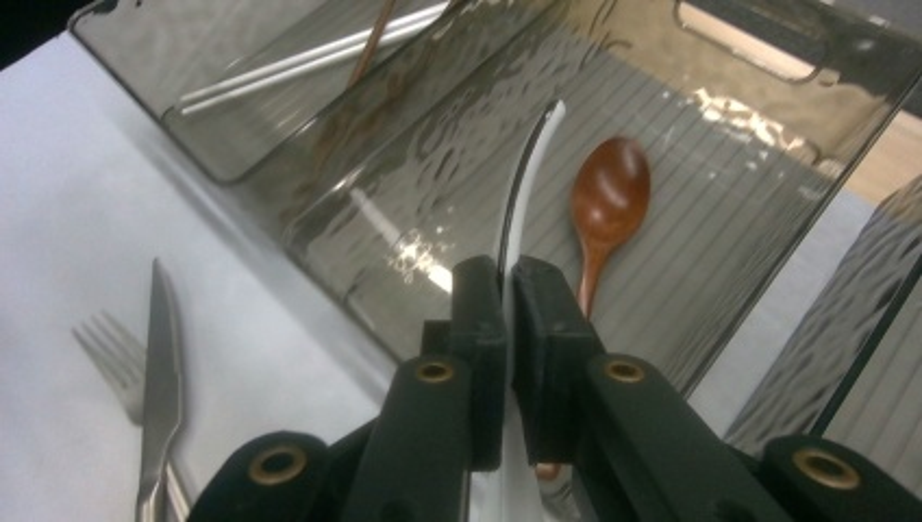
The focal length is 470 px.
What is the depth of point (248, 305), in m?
0.262
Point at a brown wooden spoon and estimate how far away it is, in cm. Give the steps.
Position in the image: (609, 207)
Endpoints: (575, 227), (638, 227)
Span in the image = 638 - 575 = 63 px
Physical span ≈ 3.3 cm
Depth = focal length × physical span / span in the image = 470 × 3.3 / 63 = 24.6 cm
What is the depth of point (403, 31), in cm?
32.6
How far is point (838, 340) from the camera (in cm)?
18.6
